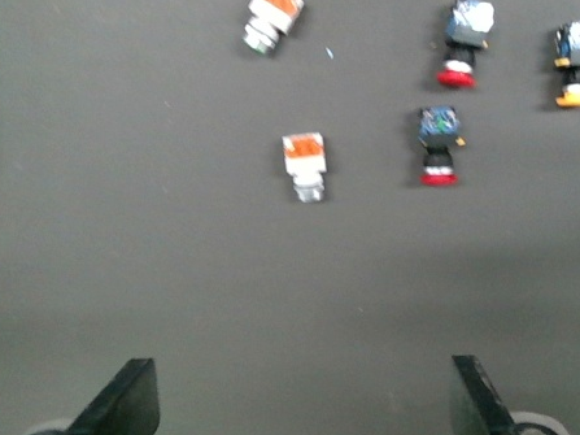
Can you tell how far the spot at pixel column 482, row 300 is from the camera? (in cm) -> 54.9 centimeters
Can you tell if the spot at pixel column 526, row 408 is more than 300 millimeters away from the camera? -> Yes
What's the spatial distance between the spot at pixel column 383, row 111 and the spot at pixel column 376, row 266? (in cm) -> 16.7 centimeters
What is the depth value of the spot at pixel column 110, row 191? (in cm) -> 53.7 centimeters
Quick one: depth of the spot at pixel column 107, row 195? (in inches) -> 21.2 inches
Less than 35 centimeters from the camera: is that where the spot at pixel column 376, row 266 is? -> No
